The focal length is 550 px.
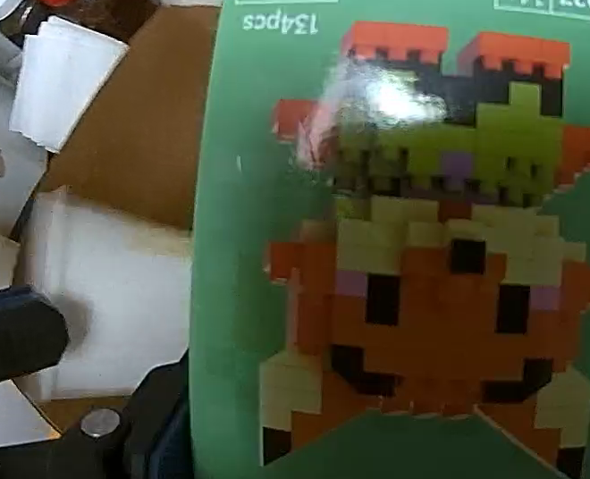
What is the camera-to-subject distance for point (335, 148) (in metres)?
0.076

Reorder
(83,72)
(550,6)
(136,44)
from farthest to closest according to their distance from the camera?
(83,72) → (136,44) → (550,6)

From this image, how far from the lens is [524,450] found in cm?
7.3

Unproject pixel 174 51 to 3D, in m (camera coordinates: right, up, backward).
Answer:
(-0.064, 0.092, -0.265)

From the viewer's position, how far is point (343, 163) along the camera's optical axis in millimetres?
76

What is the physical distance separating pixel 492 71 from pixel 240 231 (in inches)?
1.67

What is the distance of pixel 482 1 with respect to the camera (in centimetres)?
7.0

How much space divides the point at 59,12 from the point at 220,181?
1.269 feet

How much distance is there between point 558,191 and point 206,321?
54mm

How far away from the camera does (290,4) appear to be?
7.7 cm

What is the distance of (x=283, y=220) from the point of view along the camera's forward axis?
0.079 meters

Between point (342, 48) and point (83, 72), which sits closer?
point (342, 48)

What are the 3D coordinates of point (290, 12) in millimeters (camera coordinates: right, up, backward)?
(-2, 33, -77)

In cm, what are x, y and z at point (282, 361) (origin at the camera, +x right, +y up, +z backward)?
(-0.2, -1.8, -8.0)

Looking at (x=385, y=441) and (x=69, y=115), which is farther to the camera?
(x=69, y=115)

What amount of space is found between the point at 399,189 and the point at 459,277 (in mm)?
15

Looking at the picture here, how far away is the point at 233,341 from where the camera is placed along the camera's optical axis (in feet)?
0.267

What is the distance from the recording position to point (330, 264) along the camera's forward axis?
7.8 centimetres

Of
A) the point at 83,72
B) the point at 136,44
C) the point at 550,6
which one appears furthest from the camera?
the point at 83,72

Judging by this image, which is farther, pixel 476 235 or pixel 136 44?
pixel 136 44

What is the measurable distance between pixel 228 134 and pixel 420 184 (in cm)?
2.9

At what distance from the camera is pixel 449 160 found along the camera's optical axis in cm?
7.3

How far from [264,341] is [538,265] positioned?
4.1cm
